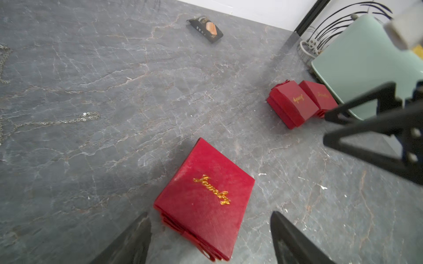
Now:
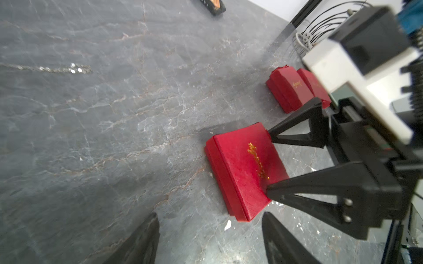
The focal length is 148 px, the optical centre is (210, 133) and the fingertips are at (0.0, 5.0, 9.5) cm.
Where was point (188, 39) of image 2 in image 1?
[186, 71]
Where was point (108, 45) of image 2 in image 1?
[114, 91]
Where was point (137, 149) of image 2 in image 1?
[137, 184]
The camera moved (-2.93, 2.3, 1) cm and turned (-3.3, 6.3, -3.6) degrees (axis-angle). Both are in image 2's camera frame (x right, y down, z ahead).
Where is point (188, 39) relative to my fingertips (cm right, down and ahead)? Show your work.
Match in image 1: (186, 71)
Lens distortion: small, but non-square pixels can throw off triangulation
Depth by eye ≈ 25.5 cm
Right of the camera ≈ -3.8 cm
Down from the camera ≈ -15.1 cm
From the fingertips = (right, down, depth) - fingertips = (-3.8, -15.1, 25.5) - (0.0, 5.0, 9.5) = (-3.8, -20.1, 16.0) cm
Is that point where the fingertips would close? no
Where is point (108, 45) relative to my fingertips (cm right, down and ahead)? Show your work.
Match in image 1: (114, 91)
Lens distortion: small, but non-square pixels can throw off triangulation
Depth by eye ≈ 17.7 cm
Right of the camera ≈ -12.2 cm
Down from the camera ≈ -9.8 cm
From the fingertips = (right, down, depth) - fingertips = (-12.2, -9.8, 17.7) - (0.0, 5.0, 9.5) = (-12.2, -14.8, 8.2) cm
Is that point where the fingertips would close? no
